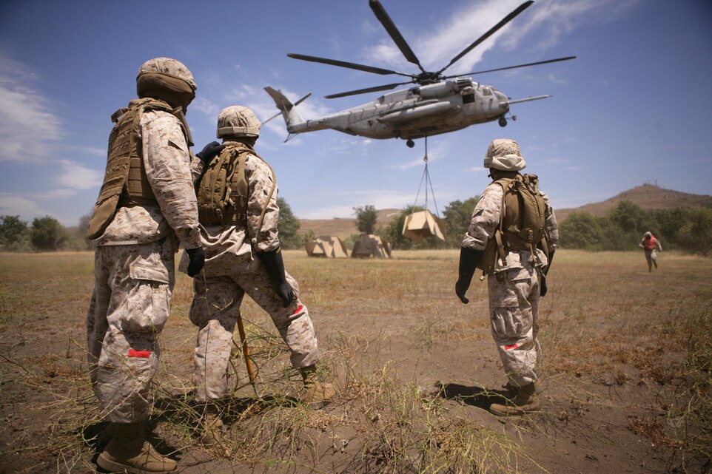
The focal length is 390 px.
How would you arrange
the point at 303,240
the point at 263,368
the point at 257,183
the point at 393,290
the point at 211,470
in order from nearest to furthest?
the point at 211,470
the point at 257,183
the point at 263,368
the point at 393,290
the point at 303,240

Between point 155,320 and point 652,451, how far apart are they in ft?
9.30

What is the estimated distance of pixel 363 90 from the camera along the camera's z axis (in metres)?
13.0

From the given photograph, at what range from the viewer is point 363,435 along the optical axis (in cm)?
218

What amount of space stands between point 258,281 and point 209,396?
0.73 metres

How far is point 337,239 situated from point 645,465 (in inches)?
964

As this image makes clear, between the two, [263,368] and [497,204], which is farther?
[263,368]

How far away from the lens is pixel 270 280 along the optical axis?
2.55 metres

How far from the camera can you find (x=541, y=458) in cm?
216

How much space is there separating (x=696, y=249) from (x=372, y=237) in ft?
51.2

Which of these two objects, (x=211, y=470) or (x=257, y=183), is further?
(x=257, y=183)

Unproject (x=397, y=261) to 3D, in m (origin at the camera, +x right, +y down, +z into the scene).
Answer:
(2.23, 1.30, 20.97)

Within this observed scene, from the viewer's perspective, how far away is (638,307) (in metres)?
6.73

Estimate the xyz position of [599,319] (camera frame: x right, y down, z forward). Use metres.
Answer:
(3.67, 1.25, 5.93)

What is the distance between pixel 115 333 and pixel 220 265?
0.67 m

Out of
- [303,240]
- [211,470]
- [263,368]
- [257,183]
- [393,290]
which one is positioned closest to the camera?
[211,470]

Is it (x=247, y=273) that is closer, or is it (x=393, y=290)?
(x=247, y=273)

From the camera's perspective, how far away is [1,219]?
3.69 meters

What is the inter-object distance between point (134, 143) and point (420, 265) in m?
15.8

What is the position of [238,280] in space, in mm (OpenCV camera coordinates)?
(-754, 281, 2527)

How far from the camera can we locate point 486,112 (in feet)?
48.0

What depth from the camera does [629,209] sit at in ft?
139

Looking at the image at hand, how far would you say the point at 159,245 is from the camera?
2090mm
